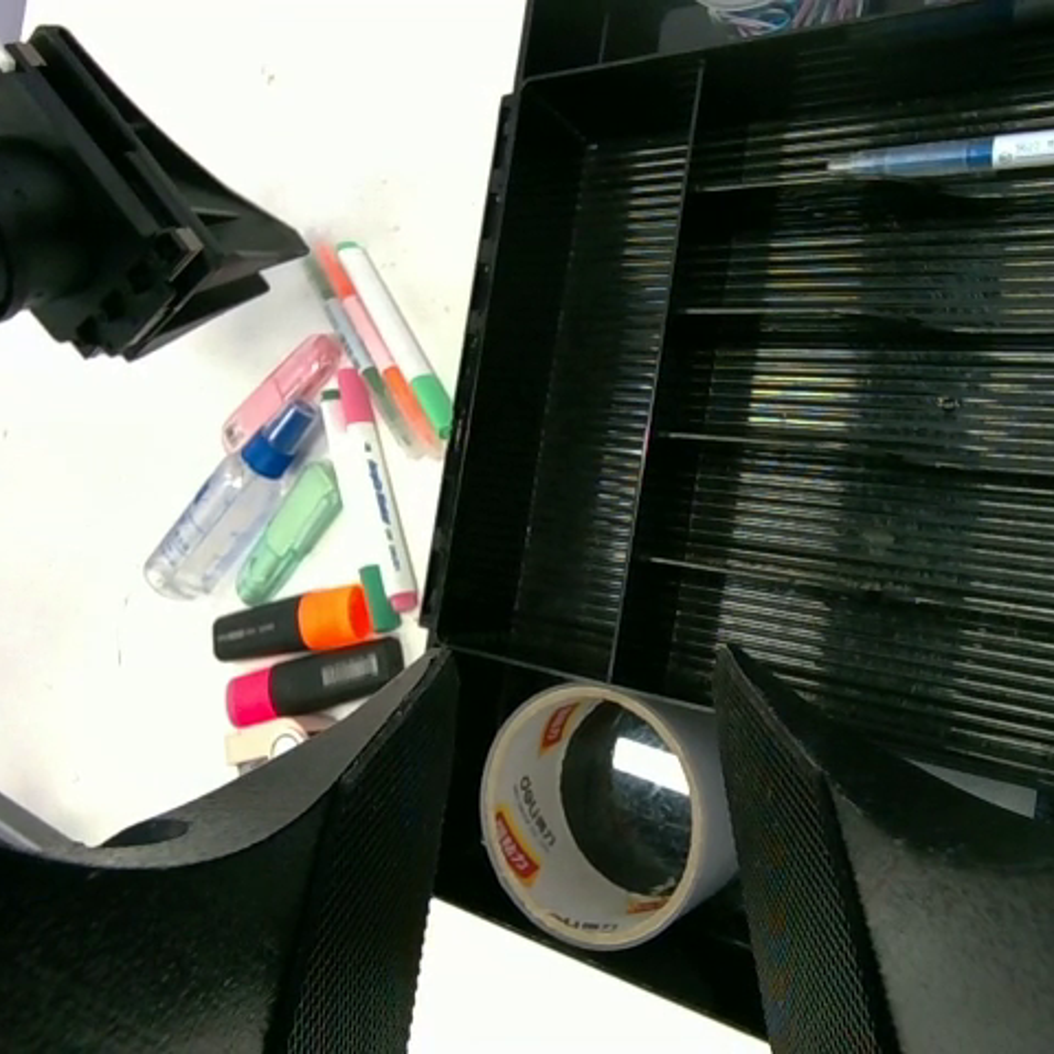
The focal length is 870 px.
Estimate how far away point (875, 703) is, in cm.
27.8
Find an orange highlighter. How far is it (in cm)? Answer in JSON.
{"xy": [334, 268], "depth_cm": 42.9}
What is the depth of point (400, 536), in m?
0.40
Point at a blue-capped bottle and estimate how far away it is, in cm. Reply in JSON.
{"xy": [231, 510], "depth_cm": 43.0}
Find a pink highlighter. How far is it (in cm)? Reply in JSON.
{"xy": [315, 363], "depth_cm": 42.6}
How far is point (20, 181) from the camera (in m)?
0.29
